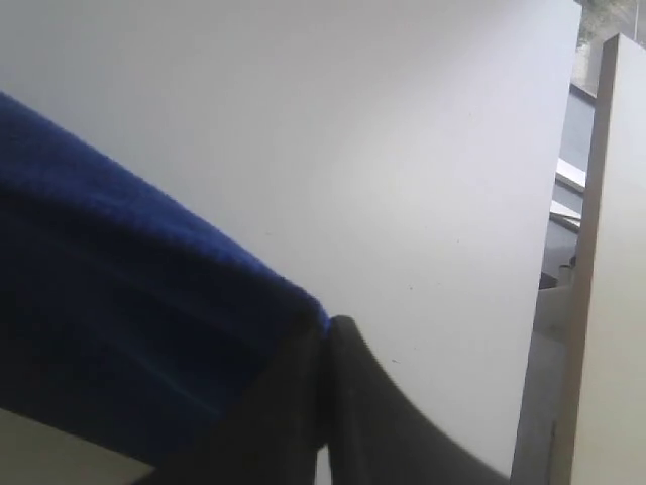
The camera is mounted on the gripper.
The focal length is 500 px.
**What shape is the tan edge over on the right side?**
A long, straight, narrow strip

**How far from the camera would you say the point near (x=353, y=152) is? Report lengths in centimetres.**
approximately 43.7 cm

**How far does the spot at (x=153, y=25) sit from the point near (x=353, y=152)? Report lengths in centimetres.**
approximately 19.1 cm

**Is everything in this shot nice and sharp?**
No, the dark shapes in the foreground are quite blurry.

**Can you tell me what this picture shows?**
A tilted close-up shows a plain pale surface with a blurry dark blue shape and dark gripper-like parts across the lower left, and a pale panel with a tan edge beside a narrow gap on the right.

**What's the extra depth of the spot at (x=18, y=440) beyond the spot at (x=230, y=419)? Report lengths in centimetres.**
approximately 22.6 cm

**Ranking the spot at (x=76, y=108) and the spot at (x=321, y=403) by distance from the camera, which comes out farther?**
the spot at (x=76, y=108)

